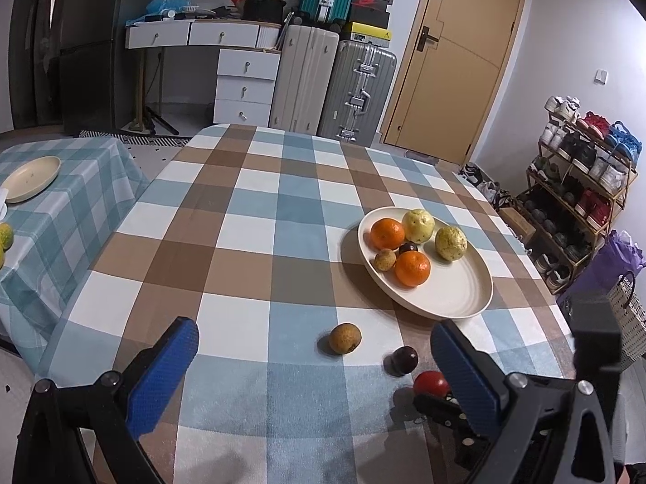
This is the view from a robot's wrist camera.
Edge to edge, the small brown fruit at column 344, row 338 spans 1 in.
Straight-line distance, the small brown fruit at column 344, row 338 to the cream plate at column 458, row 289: 8 in.
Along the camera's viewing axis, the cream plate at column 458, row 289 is 13 in out.
